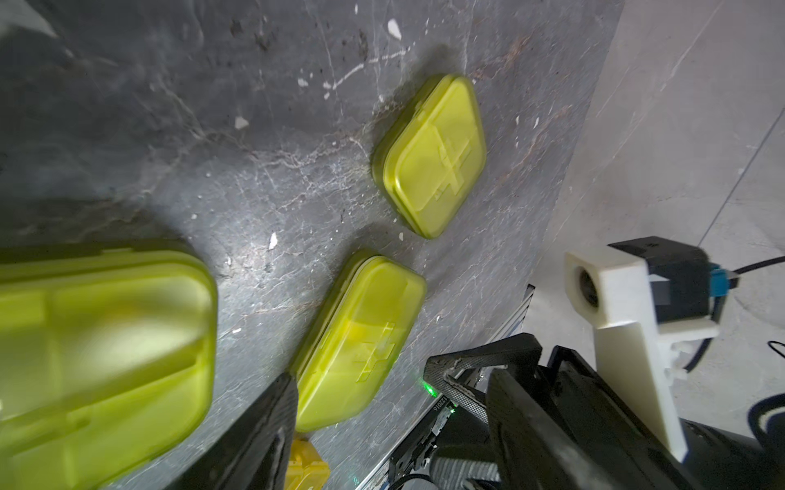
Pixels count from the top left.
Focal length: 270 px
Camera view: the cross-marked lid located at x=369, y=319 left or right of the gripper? Left, that's it.
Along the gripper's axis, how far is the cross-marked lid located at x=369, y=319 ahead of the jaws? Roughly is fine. Something like 5 cm.
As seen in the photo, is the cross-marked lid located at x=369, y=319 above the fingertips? Yes.
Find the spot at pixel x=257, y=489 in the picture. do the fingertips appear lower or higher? The fingertips are higher in the picture.
